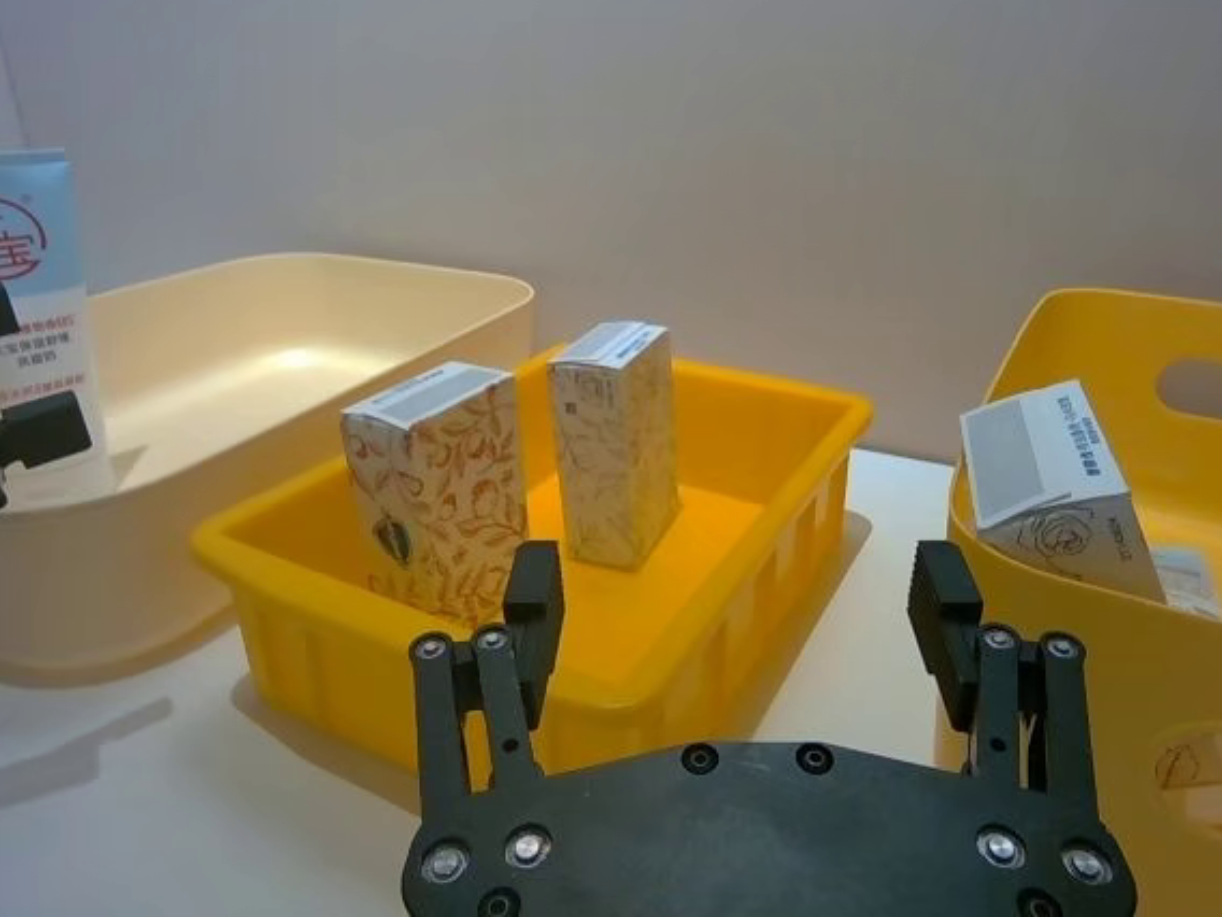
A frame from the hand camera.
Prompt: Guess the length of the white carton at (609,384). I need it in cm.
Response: 11.1 centimetres

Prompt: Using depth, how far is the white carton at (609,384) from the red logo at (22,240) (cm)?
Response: 29.3 centimetres

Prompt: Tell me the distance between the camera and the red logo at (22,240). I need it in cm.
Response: 39.5 centimetres

